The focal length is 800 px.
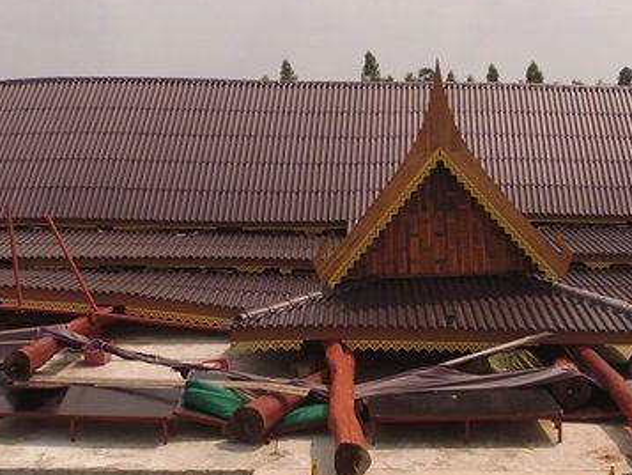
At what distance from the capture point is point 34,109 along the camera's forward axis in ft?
85.7

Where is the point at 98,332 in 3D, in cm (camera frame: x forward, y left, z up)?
(1670, 440, -194)

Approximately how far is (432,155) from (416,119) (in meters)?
10.1

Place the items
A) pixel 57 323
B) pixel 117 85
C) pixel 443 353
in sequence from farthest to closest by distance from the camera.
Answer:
pixel 117 85
pixel 57 323
pixel 443 353

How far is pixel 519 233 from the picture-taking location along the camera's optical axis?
14636 mm

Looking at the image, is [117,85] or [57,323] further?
[117,85]

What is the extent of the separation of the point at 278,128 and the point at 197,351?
33.4 ft

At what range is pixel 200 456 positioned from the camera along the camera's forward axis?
37.4 feet

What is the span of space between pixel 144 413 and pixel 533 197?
1358 centimetres

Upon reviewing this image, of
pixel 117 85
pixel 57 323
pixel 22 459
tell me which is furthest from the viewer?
pixel 117 85

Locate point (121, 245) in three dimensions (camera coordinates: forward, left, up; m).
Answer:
(20.21, 4.75, -0.21)

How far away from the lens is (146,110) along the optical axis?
83.7ft

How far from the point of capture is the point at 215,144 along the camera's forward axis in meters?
24.1

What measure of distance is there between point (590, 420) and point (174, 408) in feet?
21.1

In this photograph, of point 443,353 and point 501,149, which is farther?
point 501,149

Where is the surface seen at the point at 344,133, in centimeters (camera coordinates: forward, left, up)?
(2415, -90, 311)

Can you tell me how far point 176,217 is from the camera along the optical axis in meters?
21.7

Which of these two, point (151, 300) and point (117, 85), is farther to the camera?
point (117, 85)

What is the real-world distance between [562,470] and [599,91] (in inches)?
723

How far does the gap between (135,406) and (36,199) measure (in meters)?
12.2

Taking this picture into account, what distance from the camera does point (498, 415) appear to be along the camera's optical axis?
450 inches

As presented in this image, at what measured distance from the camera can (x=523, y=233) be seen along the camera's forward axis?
14622 millimetres

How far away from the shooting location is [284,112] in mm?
25176
